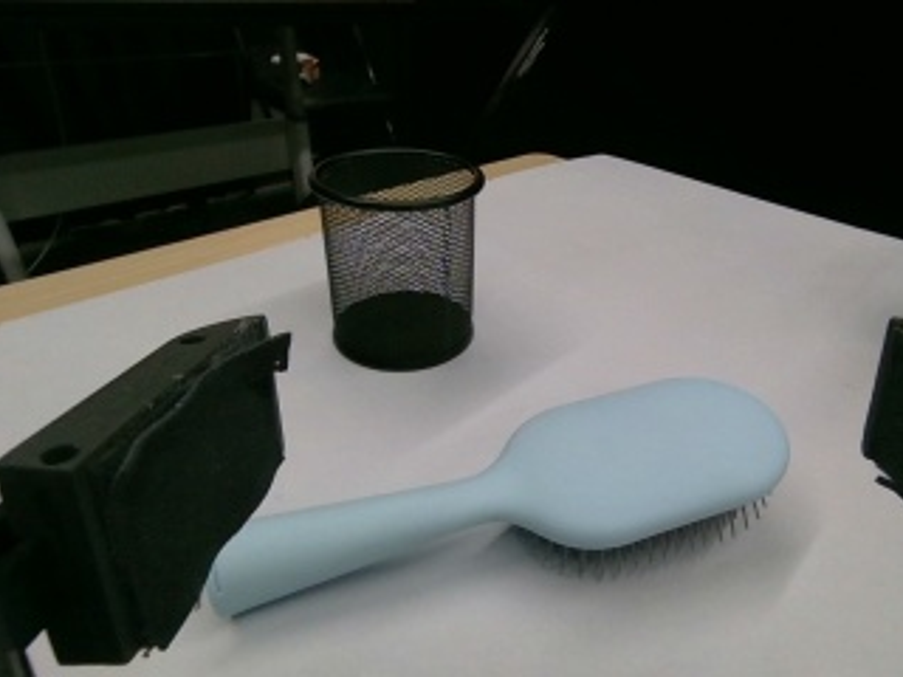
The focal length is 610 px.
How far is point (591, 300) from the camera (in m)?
0.424
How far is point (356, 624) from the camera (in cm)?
21.4
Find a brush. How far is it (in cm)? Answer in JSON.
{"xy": [636, 472], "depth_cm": 23.3}
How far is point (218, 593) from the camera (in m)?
0.202
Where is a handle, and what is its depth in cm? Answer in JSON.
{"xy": [294, 548], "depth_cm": 20.8}
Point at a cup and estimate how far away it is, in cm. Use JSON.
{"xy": [393, 249], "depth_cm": 30.2}
